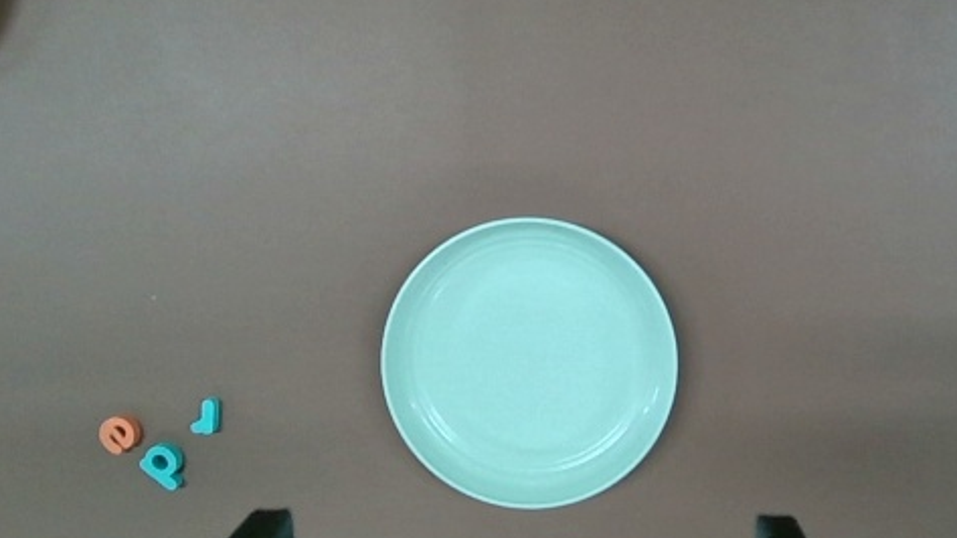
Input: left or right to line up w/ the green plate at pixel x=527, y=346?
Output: left
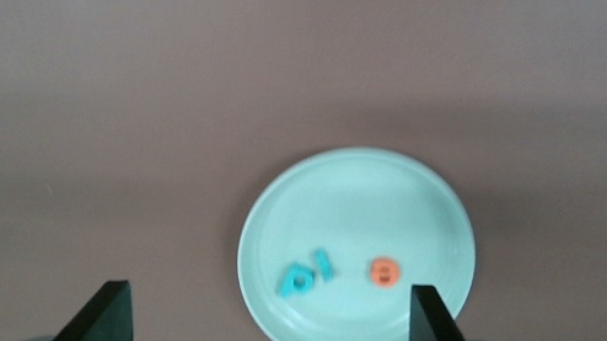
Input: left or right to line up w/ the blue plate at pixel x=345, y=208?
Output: right
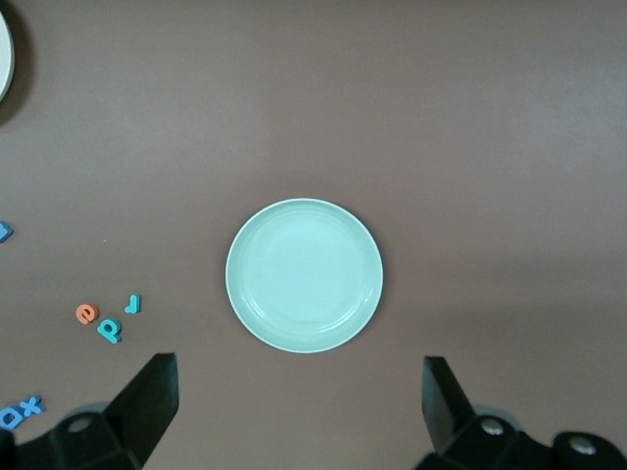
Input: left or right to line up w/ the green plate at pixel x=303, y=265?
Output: left
